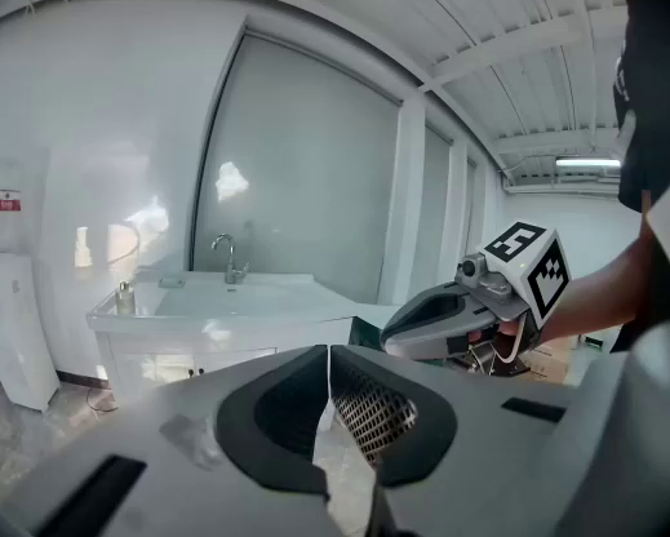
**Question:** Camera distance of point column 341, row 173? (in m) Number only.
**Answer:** 1.37

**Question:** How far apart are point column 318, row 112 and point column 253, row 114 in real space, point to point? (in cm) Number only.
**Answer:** 48

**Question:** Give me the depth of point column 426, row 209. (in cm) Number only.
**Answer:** 198

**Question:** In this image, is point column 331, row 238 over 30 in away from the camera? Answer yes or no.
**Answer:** Yes.

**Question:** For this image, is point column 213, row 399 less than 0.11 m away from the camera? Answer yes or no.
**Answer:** Yes.

